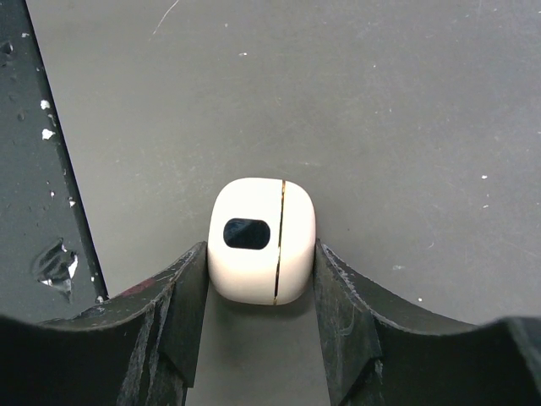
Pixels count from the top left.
### Would you say the point at (490, 95) sits under 70 millimetres away from the camera? Reply YES or NO.
NO

### The point at (271, 221) is how far from the camera (mm)? Leave out the unit.
133

### distance from camera to the point at (510, 226) (mm)? Leave out the unit.
163

### Given the point at (286, 231) and the point at (135, 139), return the one farther from the camera.
point at (135, 139)

